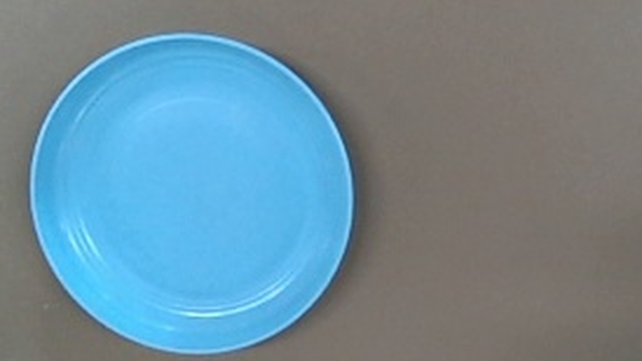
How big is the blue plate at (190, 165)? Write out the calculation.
Physical size ≈ 19.9 cm
Opposite edges: (31, 194), (352, 194)
Apparent size = 352 - 31 = 321 px
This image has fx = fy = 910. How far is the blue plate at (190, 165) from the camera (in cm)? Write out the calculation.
Depth = focal length * physical size / apparent size = 910 * 19.9 / 321 = 56.4 cm
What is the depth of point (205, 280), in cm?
58.2
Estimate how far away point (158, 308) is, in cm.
58.1
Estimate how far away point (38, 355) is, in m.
0.60
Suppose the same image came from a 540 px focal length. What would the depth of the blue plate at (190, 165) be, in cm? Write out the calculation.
Depth = focal length * physical size / apparent size = 540 * 19.9 / 321 = 33.5 cm
